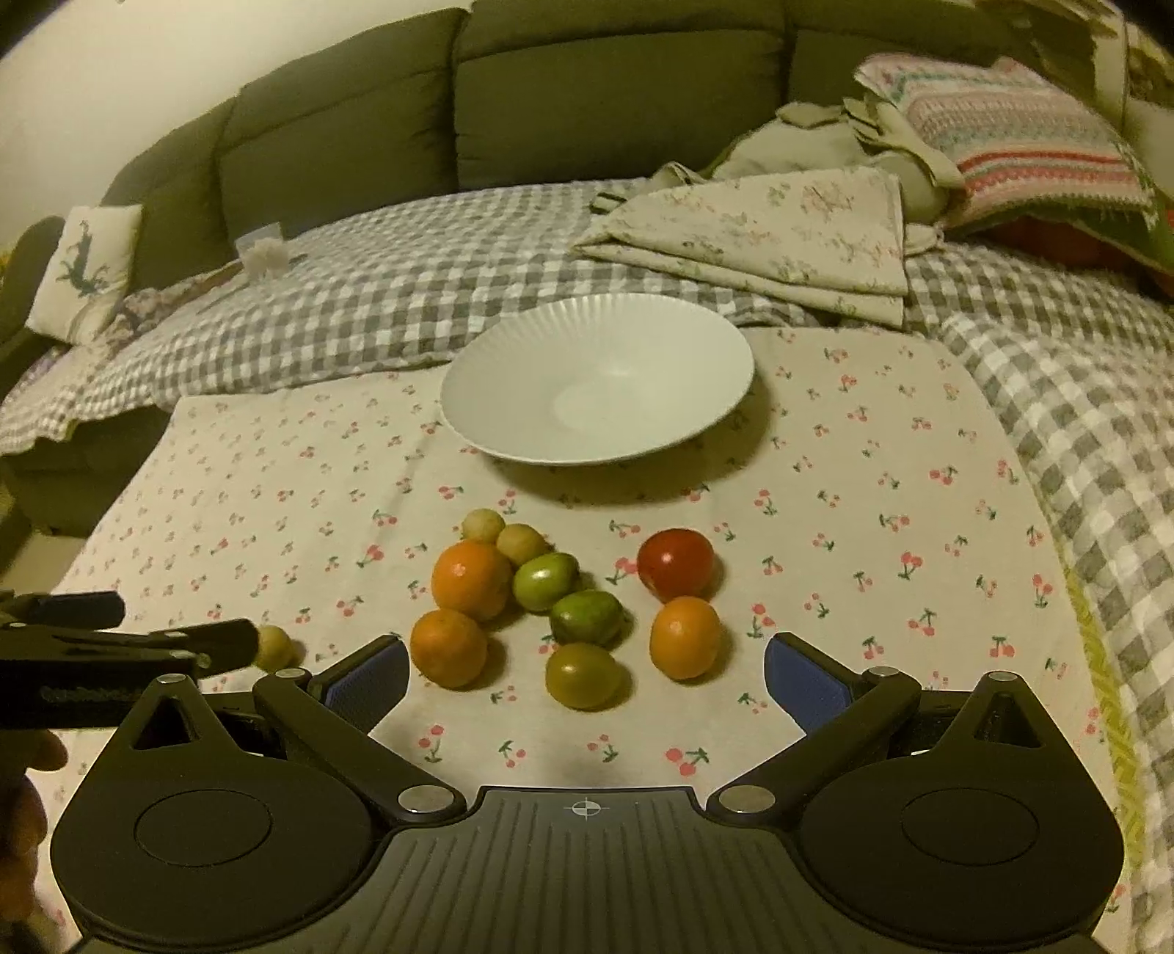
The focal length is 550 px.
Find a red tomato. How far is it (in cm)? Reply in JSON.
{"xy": [677, 562], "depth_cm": 25.2}
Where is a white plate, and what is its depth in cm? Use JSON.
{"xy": [599, 397], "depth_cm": 39.0}
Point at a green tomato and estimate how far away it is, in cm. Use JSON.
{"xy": [582, 676], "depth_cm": 22.2}
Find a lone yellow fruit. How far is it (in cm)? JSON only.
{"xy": [272, 645], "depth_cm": 25.5}
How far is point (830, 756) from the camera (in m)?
0.06
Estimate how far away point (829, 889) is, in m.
0.04
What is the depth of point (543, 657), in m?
0.25
